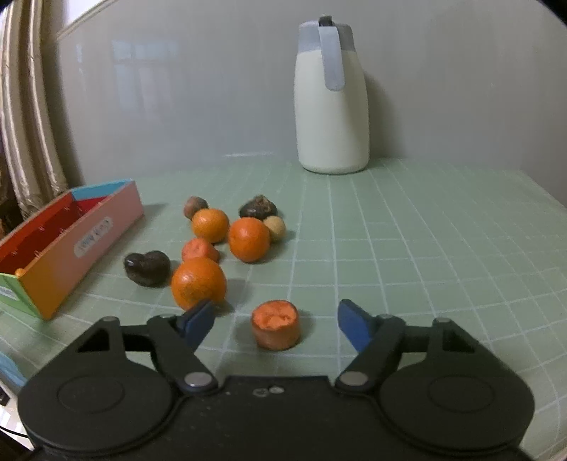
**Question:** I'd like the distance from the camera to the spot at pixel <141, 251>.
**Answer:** 27.6 cm.

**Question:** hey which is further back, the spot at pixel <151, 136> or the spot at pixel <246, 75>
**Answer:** The spot at pixel <151, 136>.

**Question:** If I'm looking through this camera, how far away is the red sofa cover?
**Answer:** No red sofa cover in view.

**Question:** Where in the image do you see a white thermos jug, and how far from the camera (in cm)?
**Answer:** <331, 102>, 35.3 cm

